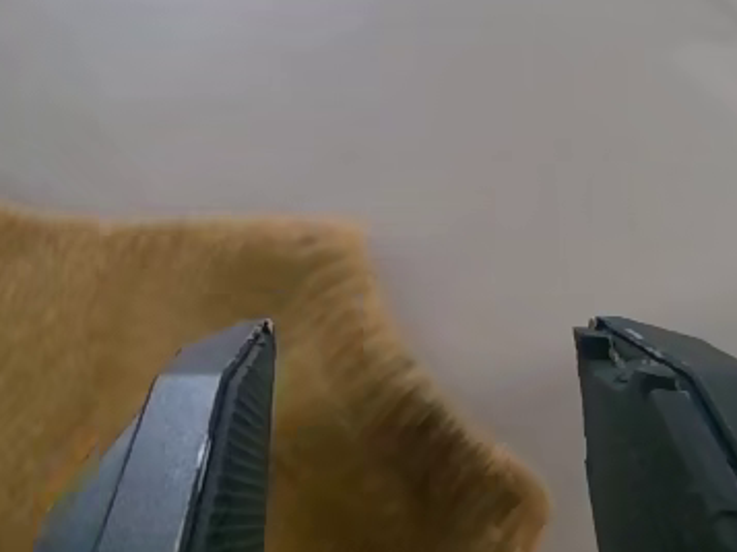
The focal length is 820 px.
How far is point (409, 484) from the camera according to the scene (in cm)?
10.7

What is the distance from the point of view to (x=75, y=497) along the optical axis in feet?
0.220

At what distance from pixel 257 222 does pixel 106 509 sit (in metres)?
0.077

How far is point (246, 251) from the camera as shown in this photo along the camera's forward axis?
13.2cm

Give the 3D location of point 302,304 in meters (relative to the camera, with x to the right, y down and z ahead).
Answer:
(-0.011, 0.005, 0.129)

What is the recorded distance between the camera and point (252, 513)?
0.077 metres

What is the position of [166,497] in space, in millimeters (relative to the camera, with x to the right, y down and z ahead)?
(-16, 18, 65)

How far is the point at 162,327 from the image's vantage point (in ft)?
0.414

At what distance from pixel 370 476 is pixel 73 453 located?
4.2 cm

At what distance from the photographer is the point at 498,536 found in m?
0.101

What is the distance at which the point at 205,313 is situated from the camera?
0.421 feet

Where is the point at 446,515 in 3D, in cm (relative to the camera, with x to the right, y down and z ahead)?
(1.0, 3.0, 10.4)

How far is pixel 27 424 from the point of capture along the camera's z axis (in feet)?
0.375

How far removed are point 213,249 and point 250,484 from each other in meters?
0.062

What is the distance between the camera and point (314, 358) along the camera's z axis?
4.79 inches
